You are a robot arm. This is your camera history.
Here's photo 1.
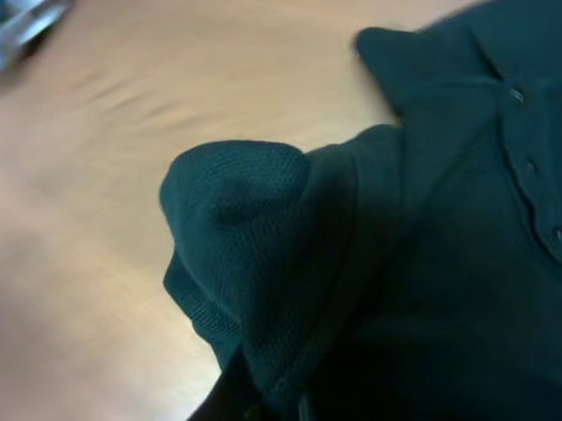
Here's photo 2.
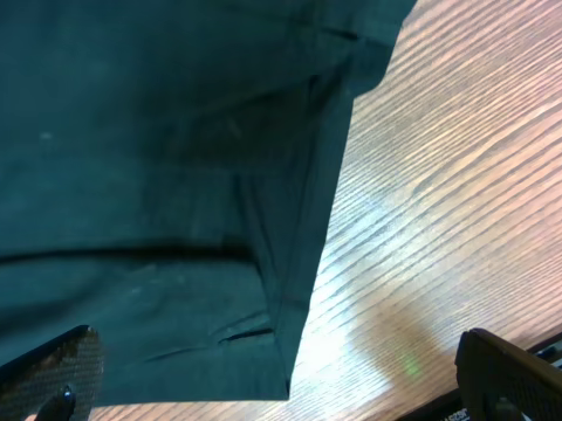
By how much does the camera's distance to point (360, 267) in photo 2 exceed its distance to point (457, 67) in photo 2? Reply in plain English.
Relative to point (457, 67) in photo 2, point (360, 267) in photo 2 is further back by 4.9 centimetres.
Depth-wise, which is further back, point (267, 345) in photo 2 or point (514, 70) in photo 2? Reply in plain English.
Comparing how far point (267, 345) in photo 2 and point (514, 70) in photo 2 are from the camera, the farther is point (267, 345) in photo 2.
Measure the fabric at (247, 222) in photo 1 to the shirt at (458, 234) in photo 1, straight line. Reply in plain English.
The Euclidean distance from the fabric at (247, 222) in photo 1 to the shirt at (458, 234) in photo 1 measures 14.2 centimetres.
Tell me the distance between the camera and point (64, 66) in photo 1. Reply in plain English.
The camera depth at point (64, 66) in photo 1 is 34.6 centimetres.
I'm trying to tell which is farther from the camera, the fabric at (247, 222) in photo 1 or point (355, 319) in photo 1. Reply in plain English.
For the fabric at (247, 222) in photo 1 versus point (355, 319) in photo 1, the deeper object is point (355, 319) in photo 1.
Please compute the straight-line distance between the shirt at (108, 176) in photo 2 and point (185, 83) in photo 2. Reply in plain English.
A string stretched from the shirt at (108, 176) in photo 2 to point (185, 83) in photo 2 would measure 6.8 centimetres.
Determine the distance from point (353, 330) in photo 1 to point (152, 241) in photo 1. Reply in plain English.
The distance of point (353, 330) in photo 1 from point (152, 241) in photo 1 is about 15.7 centimetres.
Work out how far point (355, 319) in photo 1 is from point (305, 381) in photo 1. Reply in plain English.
The distance of point (355, 319) in photo 1 from point (305, 381) in photo 1 is about 15.1 centimetres.
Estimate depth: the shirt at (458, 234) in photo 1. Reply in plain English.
Looking through the camera, the shirt at (458, 234) in photo 1 is about 21.2 centimetres away.
